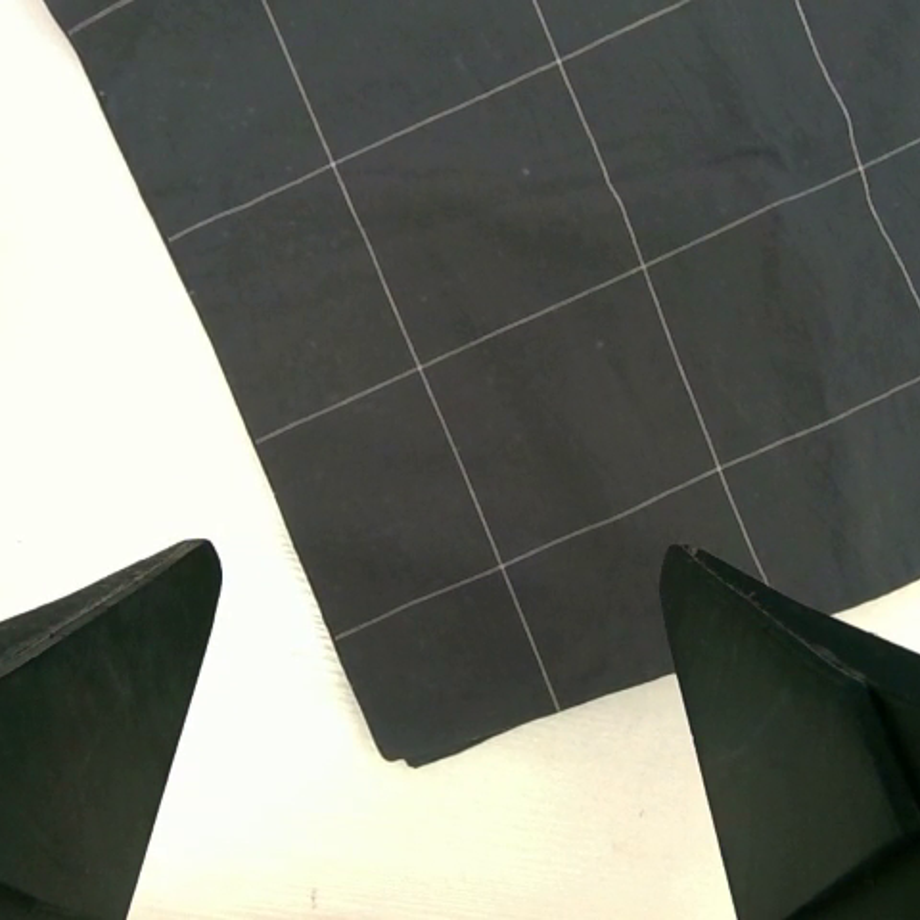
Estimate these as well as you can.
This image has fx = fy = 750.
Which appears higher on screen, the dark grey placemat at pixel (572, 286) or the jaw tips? The dark grey placemat at pixel (572, 286) is higher in the 2D image.
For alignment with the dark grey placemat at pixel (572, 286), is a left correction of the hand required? No.
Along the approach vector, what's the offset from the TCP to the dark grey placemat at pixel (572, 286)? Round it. Still 17 cm.
